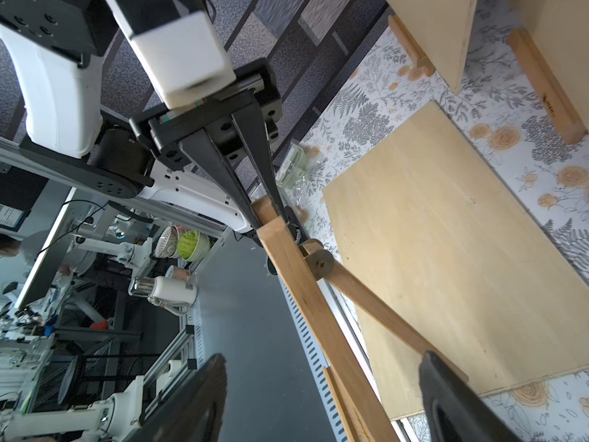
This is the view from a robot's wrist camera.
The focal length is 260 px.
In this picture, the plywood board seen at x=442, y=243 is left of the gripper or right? Right.
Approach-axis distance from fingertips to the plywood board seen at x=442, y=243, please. 11.5 inches.
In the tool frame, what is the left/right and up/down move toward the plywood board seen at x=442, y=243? Right 7.6 inches and down 5.0 inches.
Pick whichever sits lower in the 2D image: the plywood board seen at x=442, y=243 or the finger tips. The finger tips.
